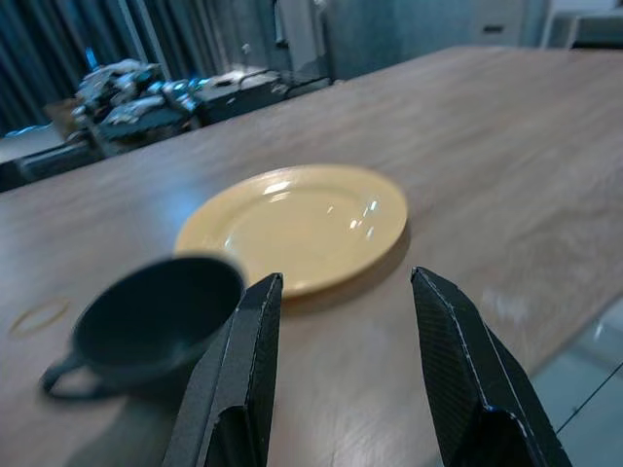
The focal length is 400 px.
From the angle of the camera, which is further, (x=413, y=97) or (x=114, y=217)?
(x=413, y=97)

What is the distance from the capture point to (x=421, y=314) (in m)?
0.101

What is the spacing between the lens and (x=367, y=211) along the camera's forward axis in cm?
36.5

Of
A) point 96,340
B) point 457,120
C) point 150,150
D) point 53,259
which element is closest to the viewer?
point 96,340

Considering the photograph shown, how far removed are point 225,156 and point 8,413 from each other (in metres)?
0.405

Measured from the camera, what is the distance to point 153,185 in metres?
0.530

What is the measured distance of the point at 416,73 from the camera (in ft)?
2.740

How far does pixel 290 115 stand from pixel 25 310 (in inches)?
19.75

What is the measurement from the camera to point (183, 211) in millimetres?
445

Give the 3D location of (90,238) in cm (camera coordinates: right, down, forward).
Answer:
(-24.7, 0.7, 43.2)

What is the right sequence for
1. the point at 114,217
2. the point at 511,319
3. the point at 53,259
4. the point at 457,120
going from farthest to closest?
the point at 457,120 → the point at 114,217 → the point at 53,259 → the point at 511,319

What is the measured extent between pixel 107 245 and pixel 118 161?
0.915ft

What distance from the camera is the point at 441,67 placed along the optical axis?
0.844 metres

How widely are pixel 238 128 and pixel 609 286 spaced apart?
576 millimetres

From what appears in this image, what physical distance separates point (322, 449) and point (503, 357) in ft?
0.505

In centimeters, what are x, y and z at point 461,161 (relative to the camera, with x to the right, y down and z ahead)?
(16.4, -7.9, 44.1)

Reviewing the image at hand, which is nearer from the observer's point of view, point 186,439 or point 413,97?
point 186,439

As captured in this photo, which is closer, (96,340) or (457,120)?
(96,340)

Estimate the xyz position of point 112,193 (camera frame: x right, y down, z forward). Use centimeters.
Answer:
(-27.4, -5.4, 53.2)

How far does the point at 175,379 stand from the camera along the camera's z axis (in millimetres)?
179

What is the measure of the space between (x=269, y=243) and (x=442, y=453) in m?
0.284

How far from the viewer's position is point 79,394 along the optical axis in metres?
0.198

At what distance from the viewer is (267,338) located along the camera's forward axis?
8.5 cm
